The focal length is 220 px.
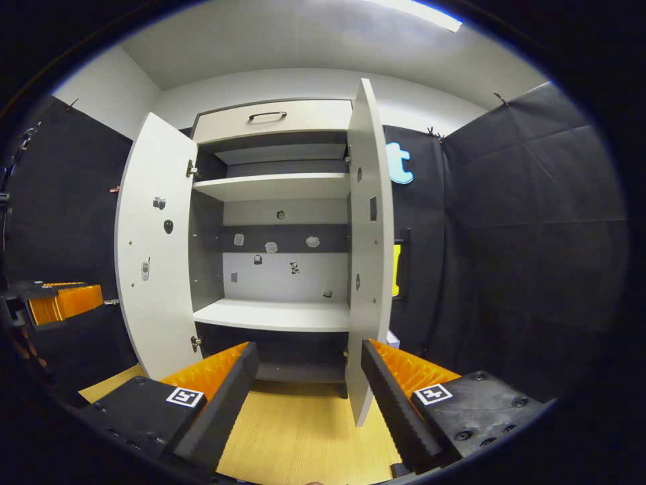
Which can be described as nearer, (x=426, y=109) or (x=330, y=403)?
(x=330, y=403)

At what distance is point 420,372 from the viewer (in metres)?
0.090

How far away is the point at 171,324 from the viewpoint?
426 mm

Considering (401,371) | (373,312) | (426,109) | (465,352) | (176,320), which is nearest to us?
(401,371)

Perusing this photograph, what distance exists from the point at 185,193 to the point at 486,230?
1209mm

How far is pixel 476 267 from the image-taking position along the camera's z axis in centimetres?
85.8

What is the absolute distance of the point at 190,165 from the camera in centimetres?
53.2

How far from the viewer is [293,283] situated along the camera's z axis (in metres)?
0.827

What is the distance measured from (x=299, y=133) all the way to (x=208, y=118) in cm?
34.1

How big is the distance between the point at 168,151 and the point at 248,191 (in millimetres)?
321

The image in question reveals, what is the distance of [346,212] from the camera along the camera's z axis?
0.826 metres

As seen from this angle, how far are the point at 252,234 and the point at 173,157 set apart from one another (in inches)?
18.27

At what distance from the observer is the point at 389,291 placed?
10.76 inches

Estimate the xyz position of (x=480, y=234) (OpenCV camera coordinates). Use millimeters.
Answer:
(766, -48, 843)

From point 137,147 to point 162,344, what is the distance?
534 mm

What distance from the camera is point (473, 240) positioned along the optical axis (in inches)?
35.06

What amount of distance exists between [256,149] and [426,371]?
0.800m

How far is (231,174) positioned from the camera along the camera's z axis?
0.836 meters

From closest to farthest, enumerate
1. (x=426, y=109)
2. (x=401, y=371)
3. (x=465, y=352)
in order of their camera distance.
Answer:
(x=401, y=371), (x=465, y=352), (x=426, y=109)

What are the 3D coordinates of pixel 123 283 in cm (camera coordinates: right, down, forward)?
(-39.1, 9.1, 28.2)

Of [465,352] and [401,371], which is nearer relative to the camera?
[401,371]

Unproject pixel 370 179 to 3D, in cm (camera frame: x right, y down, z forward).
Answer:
(8.0, -11.9, 34.2)

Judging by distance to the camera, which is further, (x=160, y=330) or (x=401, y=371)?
(x=160, y=330)
